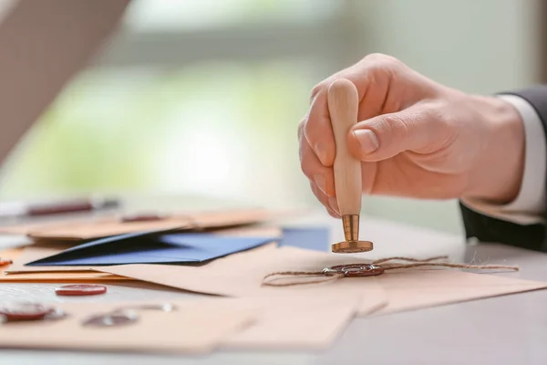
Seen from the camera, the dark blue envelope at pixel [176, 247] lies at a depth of 28 in.
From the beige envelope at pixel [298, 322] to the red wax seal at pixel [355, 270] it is 4 in.
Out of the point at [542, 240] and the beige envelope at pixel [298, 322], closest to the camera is the beige envelope at pixel [298, 322].
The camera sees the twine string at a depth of 25 in.
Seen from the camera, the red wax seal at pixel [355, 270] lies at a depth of 24 in.
